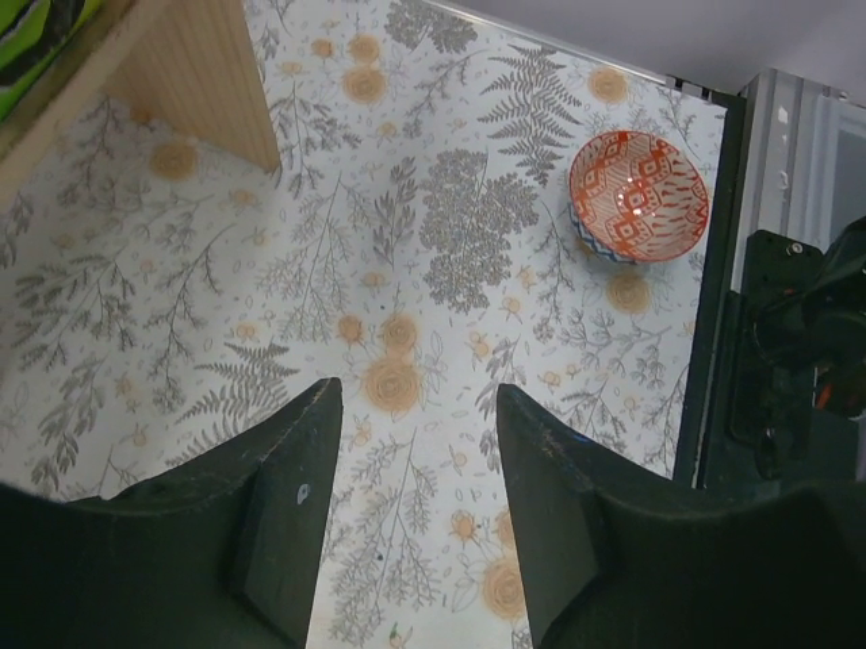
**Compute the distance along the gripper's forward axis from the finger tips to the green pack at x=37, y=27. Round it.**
0.12 m

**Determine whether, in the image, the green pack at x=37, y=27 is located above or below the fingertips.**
above

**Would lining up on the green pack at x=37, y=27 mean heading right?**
no

